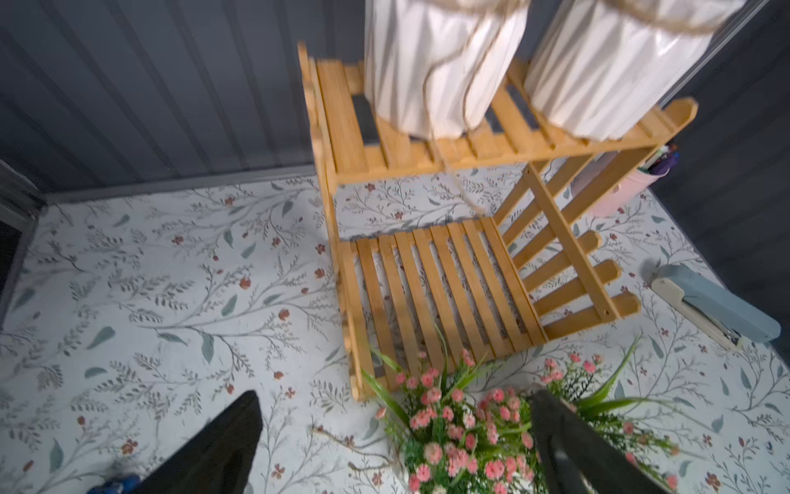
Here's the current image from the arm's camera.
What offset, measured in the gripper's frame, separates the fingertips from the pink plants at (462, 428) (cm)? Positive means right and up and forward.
(5.7, -14.4, 8.0)
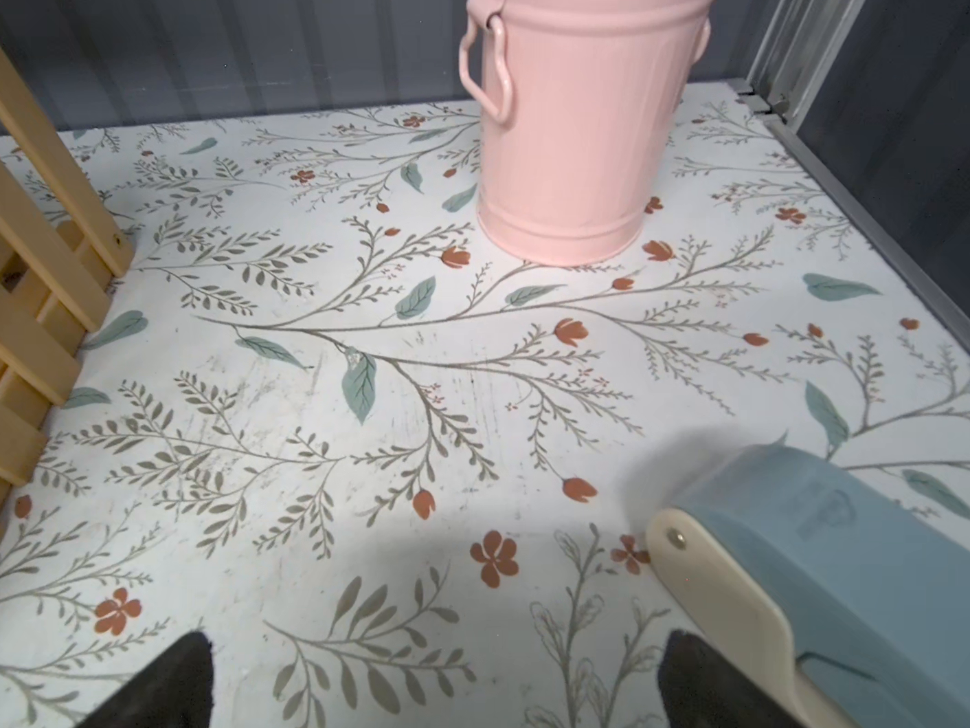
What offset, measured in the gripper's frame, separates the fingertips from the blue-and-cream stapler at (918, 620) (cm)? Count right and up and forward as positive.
(10.3, 0.2, 0.9)
